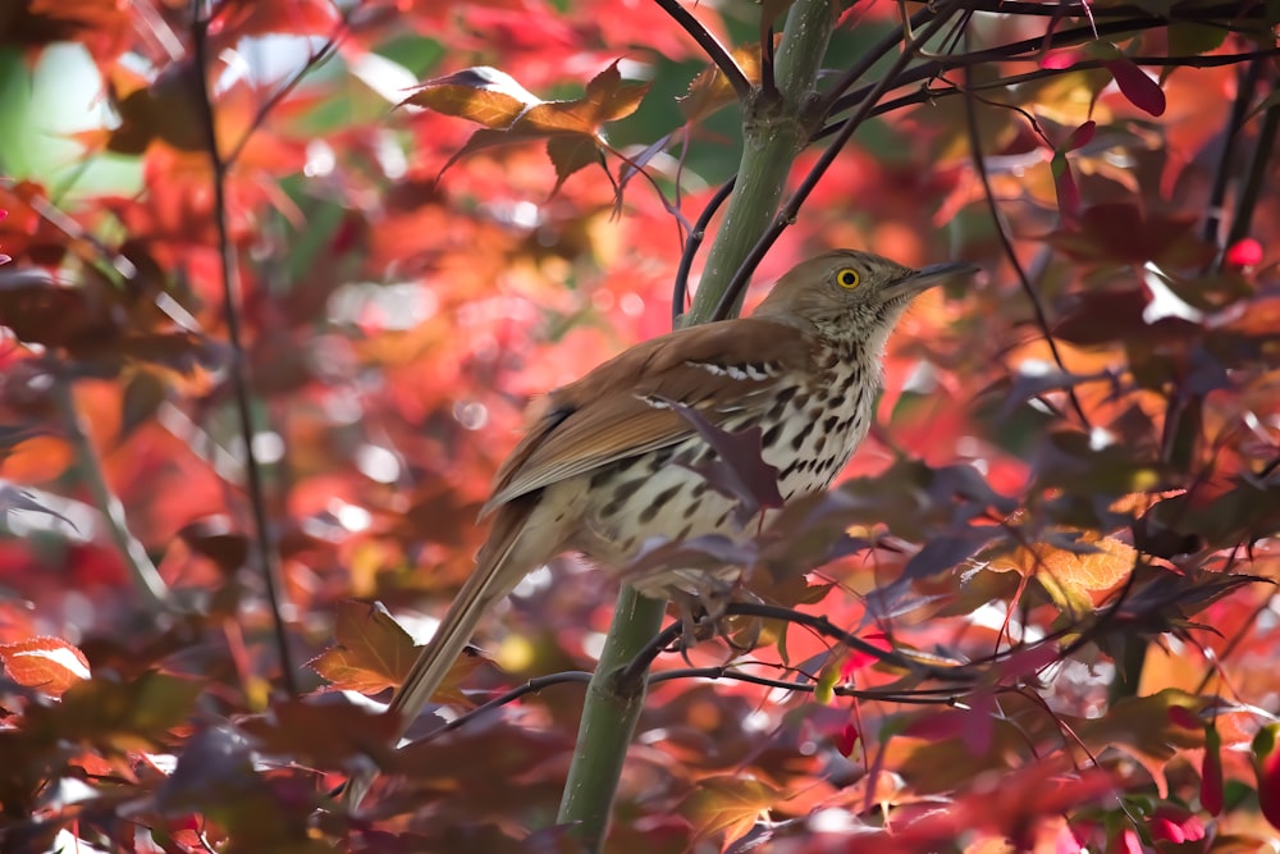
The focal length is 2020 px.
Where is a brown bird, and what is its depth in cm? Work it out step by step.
Position in the image: (656, 450)
Edges: (348, 793), (968, 265)
Apparent span = sqrt((968 - 348)**2 + (793 - 265)**2) = 814 px
Physical span ~ 24.1 cm
Distance from the camera = focal length * physical span / apparent span = 2020 * 24.1 / 814 = 59.8 cm
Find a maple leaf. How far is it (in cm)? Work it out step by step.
Position in the image: (531, 115)
Edges: (403, 103), (631, 113)
Apparent span = sqrt((631 - 403)**2 + (113 - 103)**2) = 228 px
Physical span ~ 6.0 cm
Distance from the camera = focal length * physical span / apparent span = 2020 * 6.0 / 228 = 53.2 cm
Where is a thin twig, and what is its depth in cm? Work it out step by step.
Position in the image: (1010, 247)
Edges: (964, 73), (1084, 427)
Apparent span = sqrt((1084 - 964)**2 + (427 - 73)**2) = 374 px
Physical span ~ 9.8 cm
Distance from the camera = focal length * physical span / apparent span = 2020 * 9.8 / 374 = 52.9 cm
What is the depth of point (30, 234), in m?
0.599
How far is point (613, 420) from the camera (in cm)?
59.7
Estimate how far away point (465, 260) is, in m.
0.787
